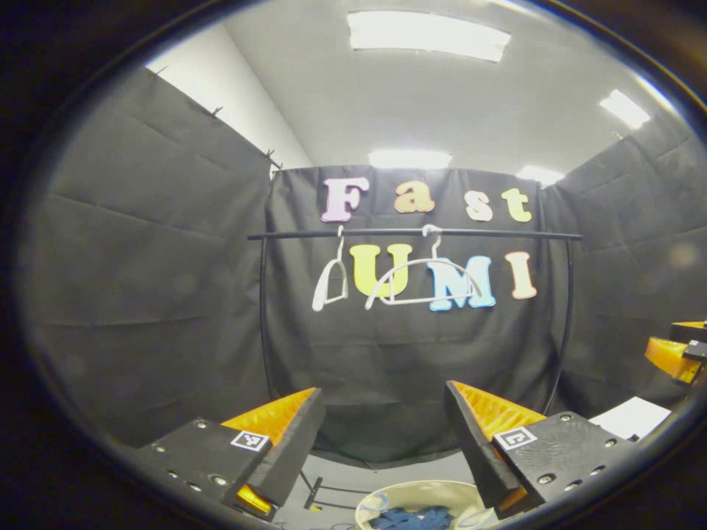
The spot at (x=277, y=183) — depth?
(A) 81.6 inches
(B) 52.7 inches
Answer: (B) 52.7 inches
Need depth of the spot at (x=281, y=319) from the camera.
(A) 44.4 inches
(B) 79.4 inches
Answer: (A) 44.4 inches
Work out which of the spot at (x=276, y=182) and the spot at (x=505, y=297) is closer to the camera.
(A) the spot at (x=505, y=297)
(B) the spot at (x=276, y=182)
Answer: (A) the spot at (x=505, y=297)
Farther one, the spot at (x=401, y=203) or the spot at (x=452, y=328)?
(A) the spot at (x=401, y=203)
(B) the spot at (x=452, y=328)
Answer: (A) the spot at (x=401, y=203)
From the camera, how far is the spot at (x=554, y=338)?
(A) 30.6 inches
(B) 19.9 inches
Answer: (A) 30.6 inches
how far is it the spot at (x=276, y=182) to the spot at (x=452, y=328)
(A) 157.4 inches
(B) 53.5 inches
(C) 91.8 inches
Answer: (B) 53.5 inches
